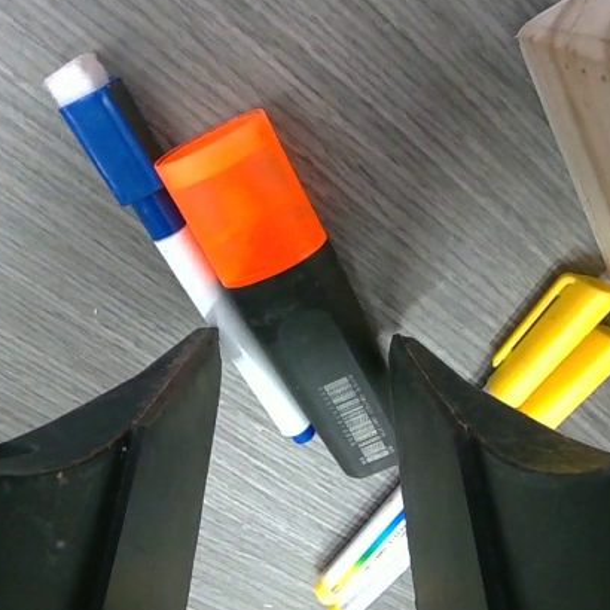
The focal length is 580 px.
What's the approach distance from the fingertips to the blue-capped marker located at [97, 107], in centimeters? Still 2.0 cm.
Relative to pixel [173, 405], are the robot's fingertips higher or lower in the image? The robot's fingertips are higher in the image.
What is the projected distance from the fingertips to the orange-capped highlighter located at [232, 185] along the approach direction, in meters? Close to 0.007 m.
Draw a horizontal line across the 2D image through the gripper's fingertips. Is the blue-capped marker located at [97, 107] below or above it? In the 2D image, the blue-capped marker located at [97, 107] is above the gripper's fingertips.
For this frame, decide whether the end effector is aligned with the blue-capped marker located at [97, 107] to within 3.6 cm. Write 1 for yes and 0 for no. 0
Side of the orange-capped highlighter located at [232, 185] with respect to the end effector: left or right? Easy: left.
